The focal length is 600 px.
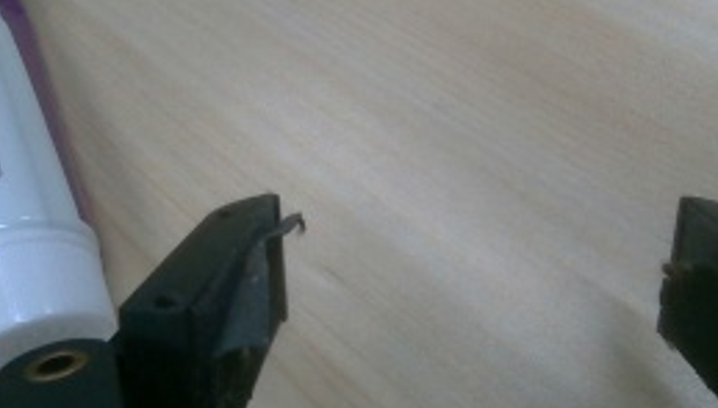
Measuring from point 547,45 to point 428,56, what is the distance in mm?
31

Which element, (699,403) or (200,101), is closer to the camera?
(699,403)

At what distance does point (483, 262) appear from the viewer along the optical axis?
0.129m

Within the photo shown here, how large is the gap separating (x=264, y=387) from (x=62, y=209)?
0.176ft

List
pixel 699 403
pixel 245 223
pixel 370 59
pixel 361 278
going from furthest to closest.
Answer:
pixel 370 59 > pixel 361 278 > pixel 699 403 > pixel 245 223

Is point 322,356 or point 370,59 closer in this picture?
point 322,356

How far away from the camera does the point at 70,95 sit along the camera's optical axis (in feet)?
0.555

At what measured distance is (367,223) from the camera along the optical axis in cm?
13.7

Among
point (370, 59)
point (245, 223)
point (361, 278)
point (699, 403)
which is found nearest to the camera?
point (245, 223)

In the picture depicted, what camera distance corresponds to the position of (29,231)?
0.118 meters

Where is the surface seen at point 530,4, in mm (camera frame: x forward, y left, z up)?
(157, -47, 54)

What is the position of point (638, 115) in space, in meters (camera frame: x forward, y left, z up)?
(0.138, -0.067, 0.021)

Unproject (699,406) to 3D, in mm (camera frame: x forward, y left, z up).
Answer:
(109, -65, -39)

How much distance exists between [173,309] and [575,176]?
0.323 feet

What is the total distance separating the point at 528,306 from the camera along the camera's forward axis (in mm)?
123

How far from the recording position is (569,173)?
0.440 ft

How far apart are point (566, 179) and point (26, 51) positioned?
0.136 meters

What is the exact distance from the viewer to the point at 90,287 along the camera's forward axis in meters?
0.119

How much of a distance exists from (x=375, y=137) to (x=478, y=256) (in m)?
0.039

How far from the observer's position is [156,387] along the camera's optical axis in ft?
0.219

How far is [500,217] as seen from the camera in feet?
0.434

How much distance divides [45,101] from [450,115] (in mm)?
98

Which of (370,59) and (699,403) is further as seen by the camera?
(370,59)
